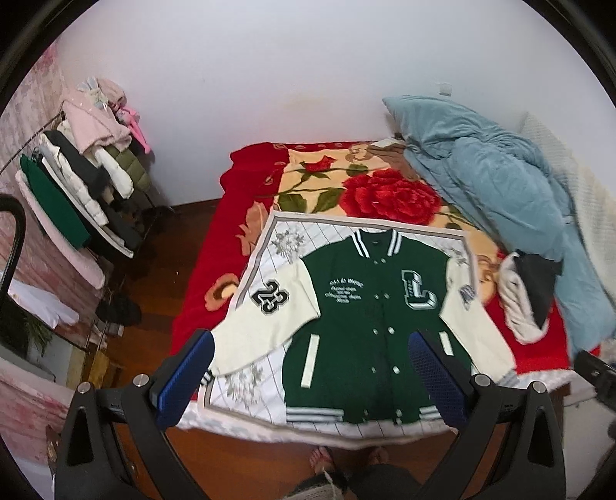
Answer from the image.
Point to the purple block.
purple block not visible
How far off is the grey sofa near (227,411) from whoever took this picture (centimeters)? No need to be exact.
not in this picture
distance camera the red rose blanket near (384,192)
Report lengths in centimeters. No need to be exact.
109
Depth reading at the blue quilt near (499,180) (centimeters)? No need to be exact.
74
